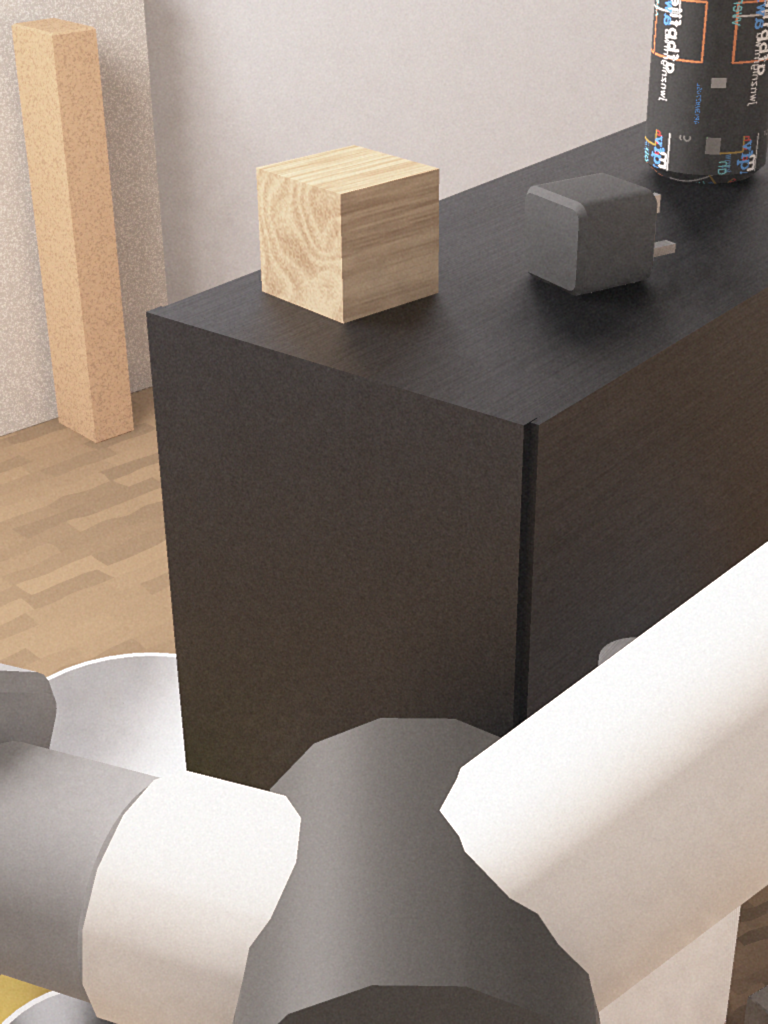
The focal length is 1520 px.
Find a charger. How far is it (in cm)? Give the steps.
Location: (591, 233)
Opposite edges: (523, 246), (655, 221)
Size in the image = sqrt((655 - 523)^2 + (246 - 221)^2) = 134 px
Real size: about 5.8 cm
Distance from the camera = focal length * real size / size in the image = 1520 * 5.8 / 134 = 65.8 cm
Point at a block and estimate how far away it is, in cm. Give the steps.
Location: (349, 231)
Opposite edges: (260, 238), (438, 229)
Size in the image = sqrt((438 - 260)^2 + (238 - 229)^2) = 178 px
Real size: about 7.5 cm
Distance from the camera = focal length * real size / size in the image = 1520 * 7.5 / 178 = 64.0 cm
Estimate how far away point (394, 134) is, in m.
3.262
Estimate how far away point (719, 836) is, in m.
0.323
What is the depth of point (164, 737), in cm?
98.6
